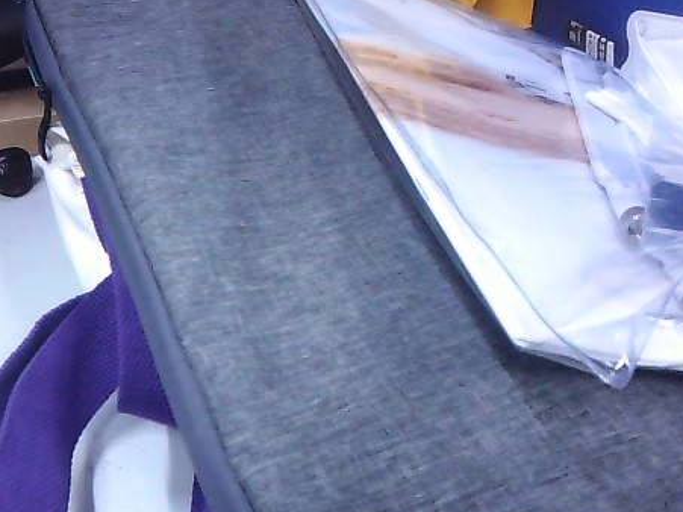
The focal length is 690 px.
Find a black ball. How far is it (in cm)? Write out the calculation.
Location: (6, 167)
Endpoints: (7, 147), (7, 196)
Size in the image = 196 - 147 = 49 px
True size ≈ 2.9 cm
Depth = focal length × true size / size in the image = 690 × 2.9 / 49 = 40.8 cm
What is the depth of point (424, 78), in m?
0.276
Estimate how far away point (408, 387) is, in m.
0.170
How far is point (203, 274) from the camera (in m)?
0.207
